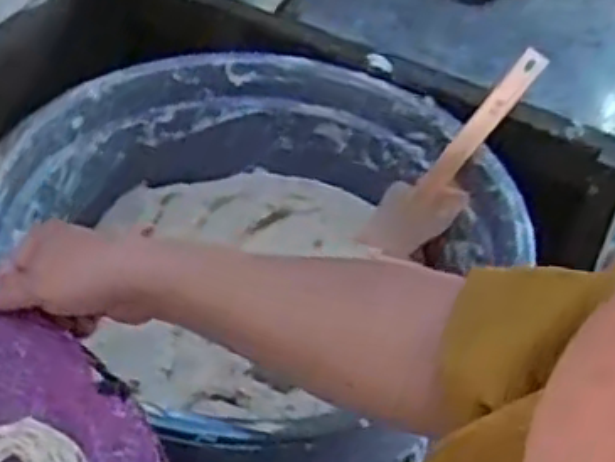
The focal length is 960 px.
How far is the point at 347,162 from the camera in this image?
0.88 m

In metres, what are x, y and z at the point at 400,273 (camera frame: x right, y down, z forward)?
(0.048, 0.022, 0.498)

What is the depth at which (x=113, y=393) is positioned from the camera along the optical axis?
531 mm

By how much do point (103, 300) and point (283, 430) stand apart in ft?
0.44

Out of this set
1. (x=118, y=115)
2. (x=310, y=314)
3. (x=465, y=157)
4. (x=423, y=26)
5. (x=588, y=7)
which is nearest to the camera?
(x=310, y=314)

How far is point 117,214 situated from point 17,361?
0.35 meters

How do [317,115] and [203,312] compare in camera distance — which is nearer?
[203,312]

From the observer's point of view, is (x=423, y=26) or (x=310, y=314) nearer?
(x=310, y=314)

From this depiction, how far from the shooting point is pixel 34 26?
0.96 m

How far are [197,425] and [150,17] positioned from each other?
55.1 cm

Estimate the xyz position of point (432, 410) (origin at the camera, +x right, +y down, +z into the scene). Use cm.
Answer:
(6.0, 8.7, 46.9)

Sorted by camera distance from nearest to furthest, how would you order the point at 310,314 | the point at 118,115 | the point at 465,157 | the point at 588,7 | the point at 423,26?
1. the point at 310,314
2. the point at 465,157
3. the point at 118,115
4. the point at 423,26
5. the point at 588,7

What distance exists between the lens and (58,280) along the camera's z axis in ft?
1.82

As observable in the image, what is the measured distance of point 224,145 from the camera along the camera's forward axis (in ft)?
2.93

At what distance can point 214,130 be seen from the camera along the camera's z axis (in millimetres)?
888

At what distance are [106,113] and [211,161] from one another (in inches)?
4.38

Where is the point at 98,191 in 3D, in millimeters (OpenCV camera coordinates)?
(-188, -36, 857)

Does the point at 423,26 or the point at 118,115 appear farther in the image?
the point at 423,26

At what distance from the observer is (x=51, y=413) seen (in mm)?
519

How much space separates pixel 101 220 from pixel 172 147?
0.10 m

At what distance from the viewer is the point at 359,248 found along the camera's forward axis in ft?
2.76

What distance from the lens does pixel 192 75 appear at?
861mm
